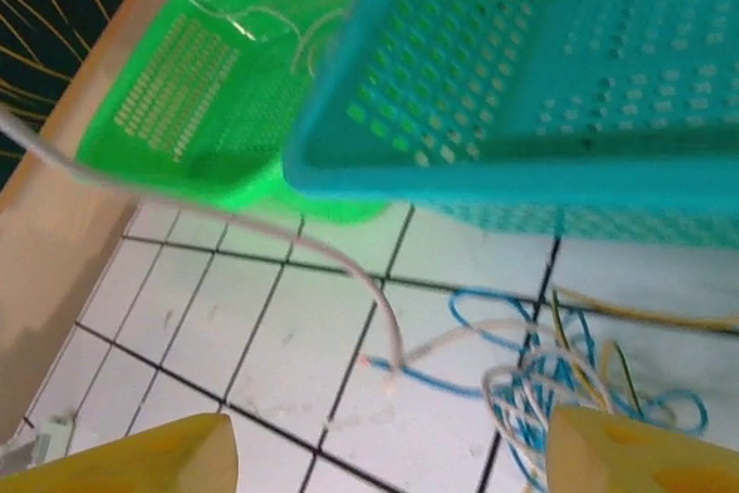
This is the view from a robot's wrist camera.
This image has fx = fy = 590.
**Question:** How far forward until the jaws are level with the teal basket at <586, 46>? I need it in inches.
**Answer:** 10.2 inches

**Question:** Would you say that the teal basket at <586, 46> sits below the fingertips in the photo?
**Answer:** no

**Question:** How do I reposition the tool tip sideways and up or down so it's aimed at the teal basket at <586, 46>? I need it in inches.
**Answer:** 4.4 inches to the right; 0.7 inches up

